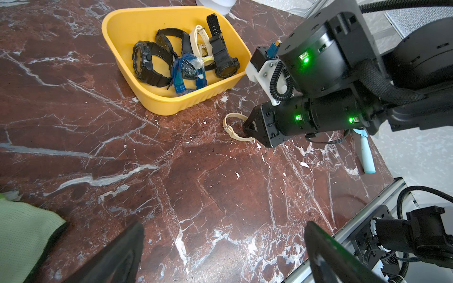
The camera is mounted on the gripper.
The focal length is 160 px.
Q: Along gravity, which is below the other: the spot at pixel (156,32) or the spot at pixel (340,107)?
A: the spot at pixel (156,32)
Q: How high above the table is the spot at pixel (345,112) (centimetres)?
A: 18.4 centimetres
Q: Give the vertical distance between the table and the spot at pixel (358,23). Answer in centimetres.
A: 23.4 centimetres
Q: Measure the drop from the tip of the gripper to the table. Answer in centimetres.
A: 16.6 centimetres
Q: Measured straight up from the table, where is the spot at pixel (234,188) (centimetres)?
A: 0.0 centimetres
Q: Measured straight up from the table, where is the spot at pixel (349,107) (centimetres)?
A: 18.9 centimetres
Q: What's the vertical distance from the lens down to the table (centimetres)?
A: 26.4 centimetres
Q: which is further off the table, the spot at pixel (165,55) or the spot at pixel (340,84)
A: the spot at pixel (340,84)
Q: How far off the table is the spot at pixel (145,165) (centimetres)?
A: 0.0 centimetres
